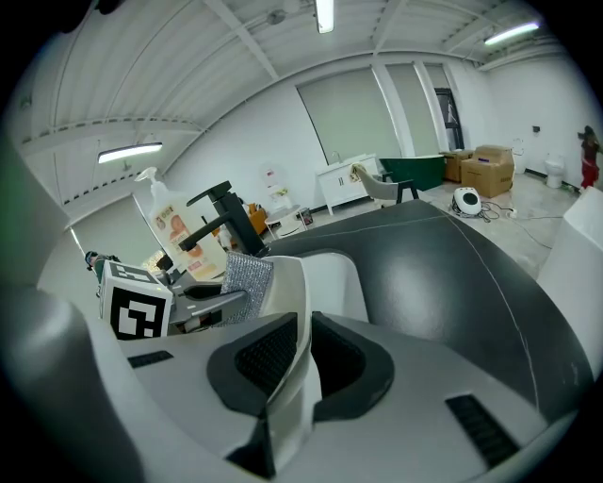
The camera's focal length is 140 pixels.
<question>depth of the spot at (185, 141)
(in meters) Tell me briefly.</question>
<answer>Depth: 2.20m.</answer>
<question>What's the distance to the scrubber at (247, 275) from the camera position? (in meters) Tell me briefly.</question>
<answer>0.22m or so.</answer>
<question>Distance of the spot at (310, 126) from the lens? (in meters) Tell me briefly.</question>
<answer>It's about 2.15m away.</answer>
<question>Depth of the spot at (361, 235) from the viewer? (in meters) Tell me briefly.</question>
<answer>0.24m.</answer>
<question>Distance from the spot at (353, 249) to the scrubber at (247, 275)? (in meters) Tell me briefly.</question>
<answer>Close to 0.18m.</answer>
<question>How far is the spot at (185, 141) to the spot at (211, 147)? (in meters) Tell me briefly.</question>
<answer>I'd say 0.70m.</answer>
<question>Which lies at the greater depth: the spot at (353, 249) or the spot at (300, 127)? Tell me briefly.</question>
<answer>The spot at (300, 127) is more distant.</answer>
<question>Give me the depth of the spot at (277, 197). (in meters) Tell me briefly.</question>
<answer>2.60m, roughly.</answer>
